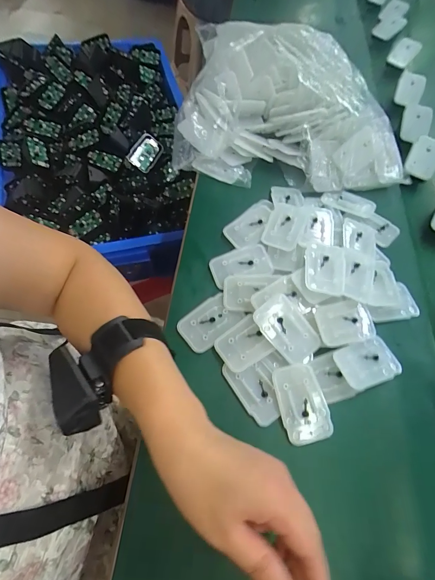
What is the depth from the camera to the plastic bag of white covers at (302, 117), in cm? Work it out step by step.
Opposite edges: (172, 155), (401, 155)
Physical size parallel to the image plane ≈ 33.2 cm
Size in pixels = 401 − 172 = 229 px
Focal length ≈ 320 px
Distance = focal length × physical size / size in pixels = 320 × 33.2 / 229 = 46.4 cm
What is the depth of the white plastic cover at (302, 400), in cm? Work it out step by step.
Opposite edges: (291, 365), (313, 443)
Physical size parallel to the image plane ≈ 7.8 cm
Size in pixels = √((313 − 291)² + (443 − 365)²) = 81 px
Distance = focal length × physical size / size in pixels = 320 × 7.8 / 81 = 30.8 cm
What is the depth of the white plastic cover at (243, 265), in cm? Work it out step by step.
Opposite edges: (211, 275), (269, 257)
Physical size parallel to the image plane ≈ 7.1 cm
Size in pixels = √((269 − 211)² + (275 − 257)²) = 61 px
Distance = focal length × physical size / size in pixels = 320 × 7.1 / 61 = 37.2 cm
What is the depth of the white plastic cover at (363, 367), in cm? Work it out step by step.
Opposite edges: (341, 374), (392, 353)
Physical size parallel to the image plane ≈ 5.6 cm
Size in pixels = √((392 − 341)² + (374 − 353)²) = 55 px
Distance = focal length × physical size / size in pixels = 320 × 5.6 / 55 = 32.6 cm
